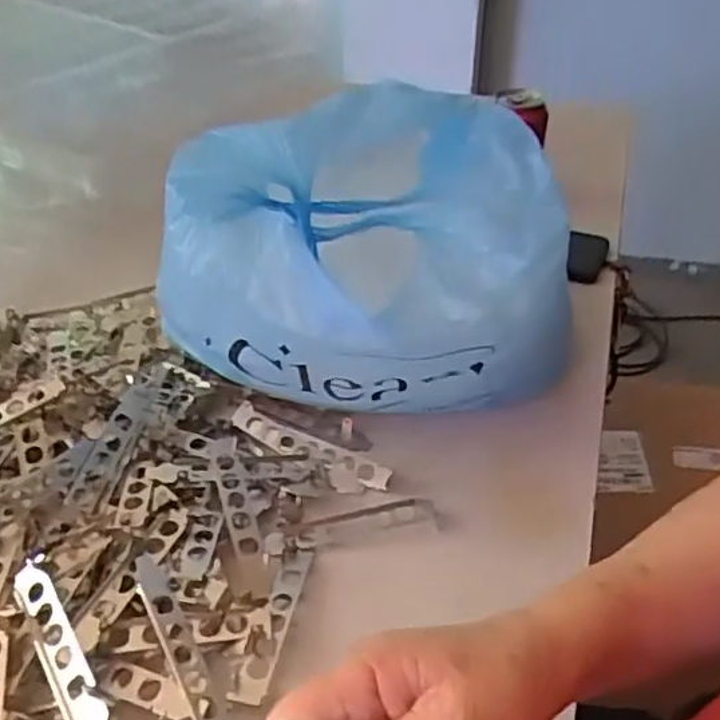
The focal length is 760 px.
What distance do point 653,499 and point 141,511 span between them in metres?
0.759

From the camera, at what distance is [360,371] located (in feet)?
1.603

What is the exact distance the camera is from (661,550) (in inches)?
15.27

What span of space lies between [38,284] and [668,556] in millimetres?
628

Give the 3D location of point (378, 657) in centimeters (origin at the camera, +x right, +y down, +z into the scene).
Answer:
(0.7, 12.3, 31.6)

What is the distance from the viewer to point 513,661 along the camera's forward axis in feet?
1.040

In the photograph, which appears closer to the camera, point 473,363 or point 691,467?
point 473,363

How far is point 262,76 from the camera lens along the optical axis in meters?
0.889

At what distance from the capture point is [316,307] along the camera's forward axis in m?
0.457

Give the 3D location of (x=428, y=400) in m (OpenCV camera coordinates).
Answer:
(0.049, 0.029, 0.547)

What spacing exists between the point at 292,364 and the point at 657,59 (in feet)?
2.271

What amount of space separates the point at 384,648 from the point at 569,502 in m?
0.257

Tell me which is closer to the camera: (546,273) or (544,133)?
(546,273)

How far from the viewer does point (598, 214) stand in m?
1.136

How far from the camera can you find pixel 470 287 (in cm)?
49.2

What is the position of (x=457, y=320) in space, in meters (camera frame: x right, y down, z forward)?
(0.060, -0.024, 0.470)

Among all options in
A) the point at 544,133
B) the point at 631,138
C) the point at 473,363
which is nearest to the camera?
the point at 473,363

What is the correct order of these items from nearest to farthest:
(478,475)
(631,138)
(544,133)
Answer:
(478,475), (544,133), (631,138)

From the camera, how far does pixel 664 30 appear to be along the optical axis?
896 mm

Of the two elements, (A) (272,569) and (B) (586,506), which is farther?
(B) (586,506)

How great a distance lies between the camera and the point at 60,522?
1.622ft

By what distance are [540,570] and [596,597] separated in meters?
0.158

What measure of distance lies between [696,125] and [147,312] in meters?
0.922
